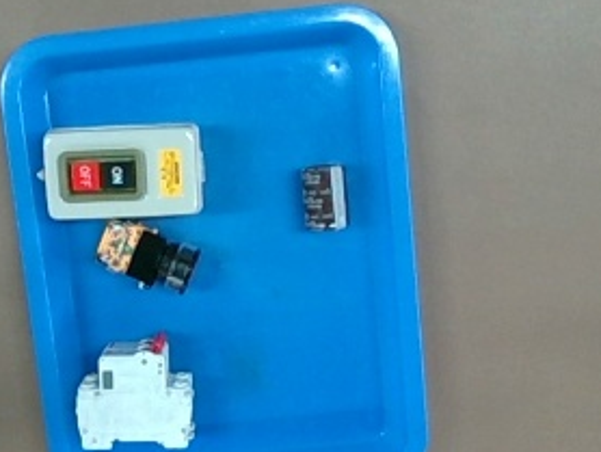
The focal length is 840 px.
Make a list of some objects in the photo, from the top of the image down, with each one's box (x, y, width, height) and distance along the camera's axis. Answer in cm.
1. white circuit breaker: [41, 123, 164, 98]; 52.9 cm
2. white circuit breaker: [76, 333, 119, 117]; 56.8 cm

